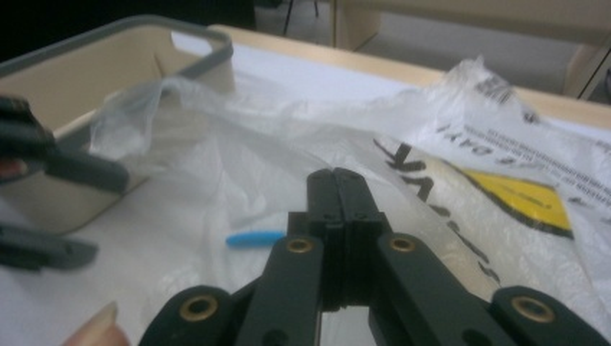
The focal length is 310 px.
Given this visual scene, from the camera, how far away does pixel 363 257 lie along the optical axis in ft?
0.265

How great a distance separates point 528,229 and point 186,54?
0.437 metres

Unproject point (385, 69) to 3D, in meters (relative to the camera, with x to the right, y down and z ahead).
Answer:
(0.129, -0.166, 0.496)

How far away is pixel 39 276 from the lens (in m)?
0.253

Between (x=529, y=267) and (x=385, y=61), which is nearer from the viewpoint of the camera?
(x=529, y=267)

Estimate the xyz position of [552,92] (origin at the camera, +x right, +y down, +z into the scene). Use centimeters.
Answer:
(129.9, -42.6, 162.3)

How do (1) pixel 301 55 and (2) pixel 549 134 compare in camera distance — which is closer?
(2) pixel 549 134

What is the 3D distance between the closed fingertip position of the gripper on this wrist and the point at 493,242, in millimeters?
197

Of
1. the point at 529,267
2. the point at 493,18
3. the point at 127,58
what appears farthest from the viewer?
the point at 493,18

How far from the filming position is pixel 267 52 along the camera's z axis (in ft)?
1.718

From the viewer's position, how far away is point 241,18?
137.3cm

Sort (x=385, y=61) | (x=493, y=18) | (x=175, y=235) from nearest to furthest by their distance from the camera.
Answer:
1. (x=175, y=235)
2. (x=385, y=61)
3. (x=493, y=18)

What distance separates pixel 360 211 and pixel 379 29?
246.9 cm

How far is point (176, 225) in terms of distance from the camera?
28.5cm

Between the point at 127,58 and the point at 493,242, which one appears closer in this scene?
the point at 493,242

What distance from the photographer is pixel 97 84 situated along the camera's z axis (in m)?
0.415

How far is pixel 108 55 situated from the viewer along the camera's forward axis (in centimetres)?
41.3

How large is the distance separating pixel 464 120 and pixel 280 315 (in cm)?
33.7

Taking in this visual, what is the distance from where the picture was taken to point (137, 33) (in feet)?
1.402

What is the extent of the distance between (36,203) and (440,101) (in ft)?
1.276

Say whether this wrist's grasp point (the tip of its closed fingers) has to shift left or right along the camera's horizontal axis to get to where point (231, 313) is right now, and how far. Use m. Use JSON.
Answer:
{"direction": "left", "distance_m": 0.022}

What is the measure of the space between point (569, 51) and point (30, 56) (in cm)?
259.1

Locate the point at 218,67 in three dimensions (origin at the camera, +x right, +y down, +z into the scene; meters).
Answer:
(-0.095, -0.118, 0.344)

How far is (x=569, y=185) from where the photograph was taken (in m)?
0.284

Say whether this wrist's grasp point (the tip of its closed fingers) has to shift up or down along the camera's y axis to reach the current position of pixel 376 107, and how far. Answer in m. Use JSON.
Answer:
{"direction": "up", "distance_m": 0.086}

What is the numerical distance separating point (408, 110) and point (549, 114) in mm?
199

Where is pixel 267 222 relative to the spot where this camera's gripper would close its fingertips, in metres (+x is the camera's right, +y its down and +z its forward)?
(-0.042, 0.035, 0.167)
